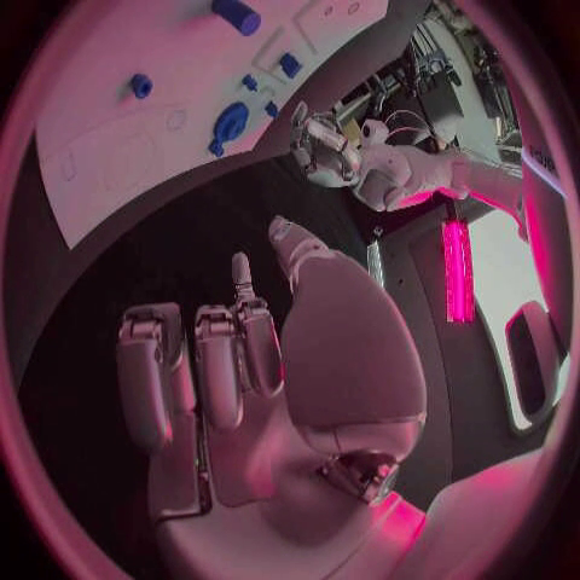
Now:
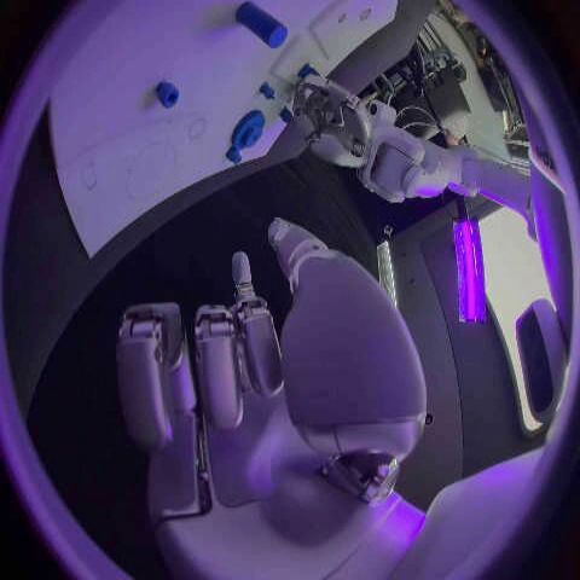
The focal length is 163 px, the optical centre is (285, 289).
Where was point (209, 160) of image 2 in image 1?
[191, 152]
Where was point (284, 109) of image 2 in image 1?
[269, 103]
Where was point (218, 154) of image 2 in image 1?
[199, 146]
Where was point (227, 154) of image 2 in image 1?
[210, 146]
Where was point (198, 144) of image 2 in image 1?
[178, 136]
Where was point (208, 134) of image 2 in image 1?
[188, 126]
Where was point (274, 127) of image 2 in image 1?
[259, 121]
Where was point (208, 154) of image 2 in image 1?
[189, 146]
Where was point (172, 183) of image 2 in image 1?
[152, 174]
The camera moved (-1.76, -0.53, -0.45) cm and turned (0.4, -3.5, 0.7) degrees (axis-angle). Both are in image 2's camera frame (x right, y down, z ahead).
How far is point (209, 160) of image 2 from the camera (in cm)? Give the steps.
In image 1: (191, 152)
Lens distortion: too large to triangulate
Estimated depth ≈ 20.2 cm
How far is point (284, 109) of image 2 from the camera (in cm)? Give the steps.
In image 1: (269, 103)
Lens distortion: too large to triangulate
Estimated depth ≈ 23.3 cm
